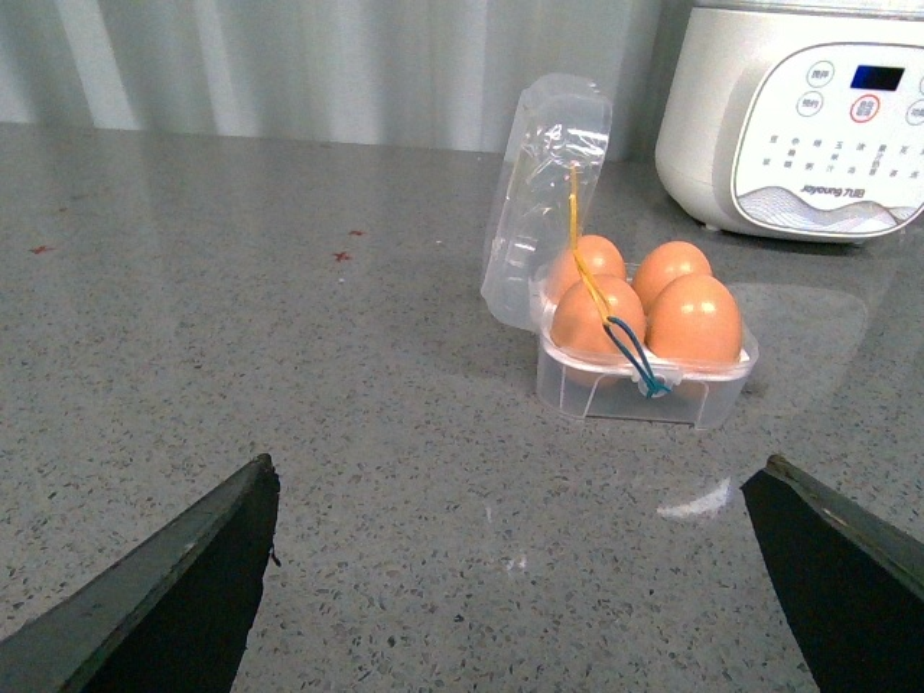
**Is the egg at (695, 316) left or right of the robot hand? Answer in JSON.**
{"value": "right"}

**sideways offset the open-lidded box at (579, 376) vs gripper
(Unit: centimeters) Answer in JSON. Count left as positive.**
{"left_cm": -4.4}

